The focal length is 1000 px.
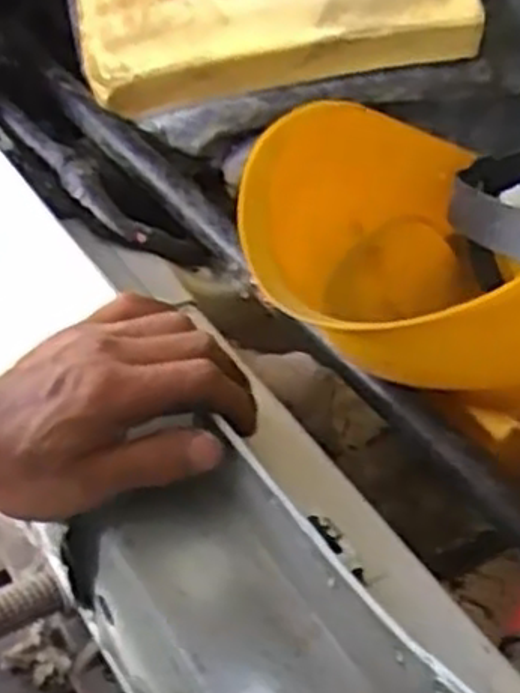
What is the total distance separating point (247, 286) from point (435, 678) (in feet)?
1.119

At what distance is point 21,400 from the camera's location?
456 millimetres

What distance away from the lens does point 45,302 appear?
597 millimetres

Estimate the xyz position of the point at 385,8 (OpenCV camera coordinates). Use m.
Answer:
(0.091, -0.241, 0.741)

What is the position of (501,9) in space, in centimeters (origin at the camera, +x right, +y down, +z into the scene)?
(19.7, -27.3, 83.9)

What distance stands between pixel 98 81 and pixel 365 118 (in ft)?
0.708

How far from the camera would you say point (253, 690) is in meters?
0.398

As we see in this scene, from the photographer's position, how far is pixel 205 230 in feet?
2.168

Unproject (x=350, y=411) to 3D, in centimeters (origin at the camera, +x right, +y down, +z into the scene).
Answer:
(6.5, 4.7, 70.6)

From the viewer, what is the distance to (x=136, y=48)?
2.419 ft

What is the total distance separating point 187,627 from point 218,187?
42.2 cm

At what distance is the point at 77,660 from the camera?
0.623 metres

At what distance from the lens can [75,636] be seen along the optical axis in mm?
634

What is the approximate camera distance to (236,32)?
73.9 cm

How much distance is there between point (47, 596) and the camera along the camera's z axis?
622 mm

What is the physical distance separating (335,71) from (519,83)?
154 mm
